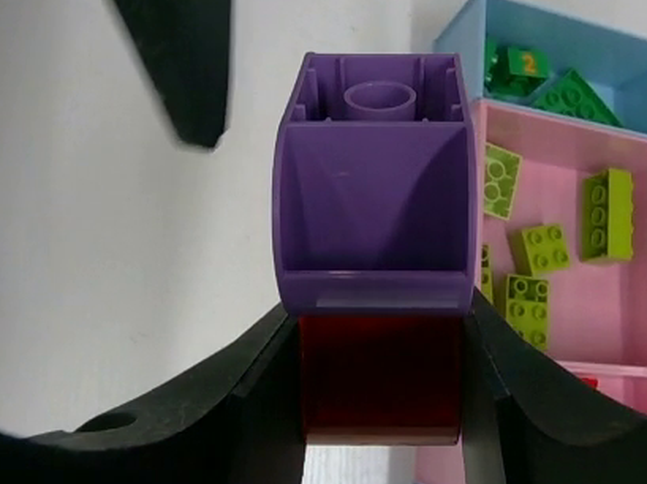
Left or right: in which direction does the green brick at 606,193 need to move to be horizontally centred, with the camera kept still?
Answer: left
Is a finger opening of 0.056 m wide enough for the green brick at 606,193?
Answer: Yes
Right or left? Which way must the wide pink tray at 624,320 be moved for it to appear horizontally centred in the photo?
Answer: left
